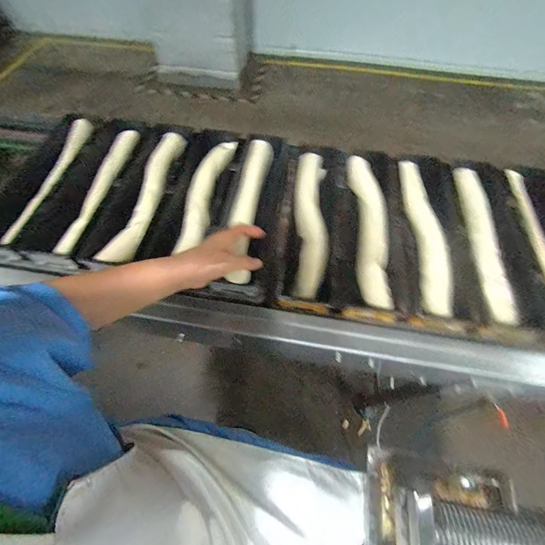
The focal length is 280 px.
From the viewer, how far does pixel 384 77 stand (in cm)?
190.0

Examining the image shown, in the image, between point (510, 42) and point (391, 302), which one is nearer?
point (391, 302)

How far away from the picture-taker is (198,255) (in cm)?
38.1

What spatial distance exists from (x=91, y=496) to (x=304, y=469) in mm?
434

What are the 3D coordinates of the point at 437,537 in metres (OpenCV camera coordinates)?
(0.234, 0.376, 0.397)

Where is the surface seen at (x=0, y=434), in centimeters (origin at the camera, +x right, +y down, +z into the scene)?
(-37.5, 22.2, 38.5)

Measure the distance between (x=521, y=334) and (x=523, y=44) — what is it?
2.333 m

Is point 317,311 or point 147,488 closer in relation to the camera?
point 147,488

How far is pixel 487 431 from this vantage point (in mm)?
1025

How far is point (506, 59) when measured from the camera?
5.896 ft

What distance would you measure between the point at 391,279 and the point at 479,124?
2.210 meters

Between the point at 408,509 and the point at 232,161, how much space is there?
0.705 meters

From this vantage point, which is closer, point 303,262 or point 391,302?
point 391,302

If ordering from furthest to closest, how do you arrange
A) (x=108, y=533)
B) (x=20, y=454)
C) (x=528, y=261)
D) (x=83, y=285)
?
(x=528, y=261) > (x=20, y=454) > (x=83, y=285) > (x=108, y=533)

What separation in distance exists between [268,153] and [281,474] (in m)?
0.648

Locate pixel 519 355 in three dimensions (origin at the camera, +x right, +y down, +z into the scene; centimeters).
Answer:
(40.4, 13.6, 45.8)

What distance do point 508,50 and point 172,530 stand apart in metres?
2.708

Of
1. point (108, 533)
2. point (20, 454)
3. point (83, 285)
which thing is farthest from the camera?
point (20, 454)

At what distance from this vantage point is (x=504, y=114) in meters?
1.917

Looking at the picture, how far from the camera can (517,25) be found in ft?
5.393

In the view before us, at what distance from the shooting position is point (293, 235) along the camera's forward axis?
54.6cm

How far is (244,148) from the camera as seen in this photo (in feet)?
2.078

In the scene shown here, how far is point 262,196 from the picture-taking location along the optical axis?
2.029 ft
